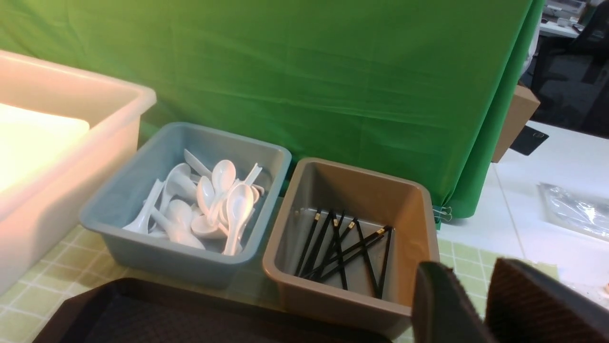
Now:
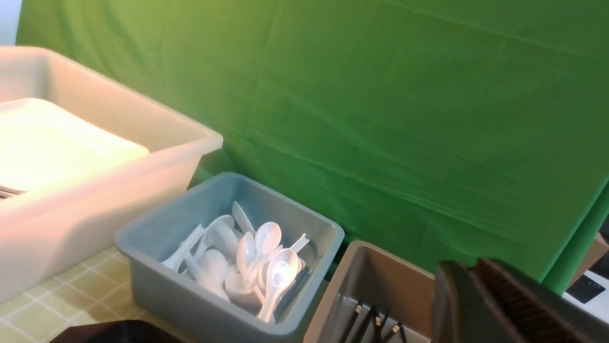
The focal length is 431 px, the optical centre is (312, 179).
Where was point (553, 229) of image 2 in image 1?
[470, 109]
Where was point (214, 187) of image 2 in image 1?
[160, 143]
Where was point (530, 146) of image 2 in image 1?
[436, 39]
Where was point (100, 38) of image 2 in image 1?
[4, 19]
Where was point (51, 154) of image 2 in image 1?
out of view
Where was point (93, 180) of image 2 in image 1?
[41, 173]
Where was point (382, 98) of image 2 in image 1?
[293, 22]
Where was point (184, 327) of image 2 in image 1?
[166, 272]
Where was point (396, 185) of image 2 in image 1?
[326, 101]
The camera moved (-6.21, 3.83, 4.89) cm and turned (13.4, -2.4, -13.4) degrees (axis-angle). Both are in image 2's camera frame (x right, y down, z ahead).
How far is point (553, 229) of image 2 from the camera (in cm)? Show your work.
Match in image 1: (470, 109)
Lens distortion: small
Without the rotation = (470, 109) rotated by (-13.4, 2.4, 13.4) degrees = (491, 251)
Parallax in x = 491 − 553 = -62 px
Pixels from centre = 491 − 312 = 179 px
Depth = (focal length × move right − pixels from centre × move ahead) / parallax = (431 × (-6.21) − 179 × 4.89) / (-62) = (-2676.51 − 875.31) / (-62) = -3551.82 / (-62) = 57.3 cm
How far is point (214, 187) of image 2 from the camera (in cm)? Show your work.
Match in image 1: (160, 143)
Lens distortion: small
Without the rotation = (160, 143) rotated by (-13.4, 2.4, 13.4) degrees = (181, 211)
Parallax in x = 181 − 214 = -33 px
Pixels from centre = 181 − 312 = -131 px
Depth = (focal length × move right − pixels from centre × move ahead) / parallax = (431 × (-6.21) − (-131) × 4.89) / (-33) = (-2676.51 − (-640.59)) / (-33) = -2035.92 / (-33) = 61.7 cm
